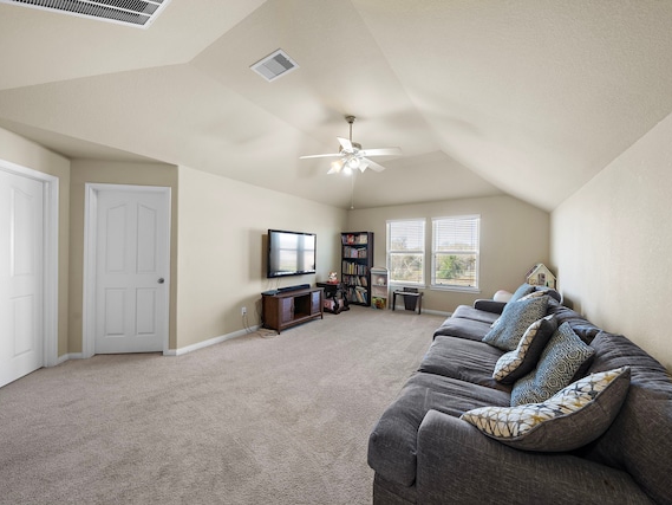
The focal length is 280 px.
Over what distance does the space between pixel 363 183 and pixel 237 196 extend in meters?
2.75

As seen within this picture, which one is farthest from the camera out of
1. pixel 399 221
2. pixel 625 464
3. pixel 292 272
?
pixel 399 221

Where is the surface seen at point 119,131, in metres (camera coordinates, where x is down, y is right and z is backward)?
(-1.19, -2.15, -2.75)

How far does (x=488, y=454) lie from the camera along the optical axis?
1052 millimetres

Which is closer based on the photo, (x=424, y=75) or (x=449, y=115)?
(x=424, y=75)

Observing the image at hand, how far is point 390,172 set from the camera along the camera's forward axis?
548 centimetres

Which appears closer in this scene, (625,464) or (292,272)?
(625,464)

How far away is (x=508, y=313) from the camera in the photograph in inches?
104

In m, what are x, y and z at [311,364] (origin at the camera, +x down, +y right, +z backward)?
(1.25, -0.29, -3.18)

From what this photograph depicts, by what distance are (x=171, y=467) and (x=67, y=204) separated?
10.2 feet

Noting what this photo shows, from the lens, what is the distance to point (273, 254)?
15.2 ft

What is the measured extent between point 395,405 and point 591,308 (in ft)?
7.13

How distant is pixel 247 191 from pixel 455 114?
10.2 feet

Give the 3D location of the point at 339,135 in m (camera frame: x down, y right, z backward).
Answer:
(-1.59, 0.04, -3.87)

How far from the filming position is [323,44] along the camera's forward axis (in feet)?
6.97

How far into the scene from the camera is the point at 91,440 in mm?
1856

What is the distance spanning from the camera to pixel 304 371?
2992 mm

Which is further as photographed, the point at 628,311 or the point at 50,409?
the point at 50,409

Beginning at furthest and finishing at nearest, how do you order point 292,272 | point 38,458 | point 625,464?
point 292,272 → point 38,458 → point 625,464

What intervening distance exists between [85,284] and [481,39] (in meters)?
4.25

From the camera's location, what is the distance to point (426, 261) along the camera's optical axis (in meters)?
6.03

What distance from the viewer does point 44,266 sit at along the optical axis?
2.93 meters

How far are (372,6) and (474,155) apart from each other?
247 cm
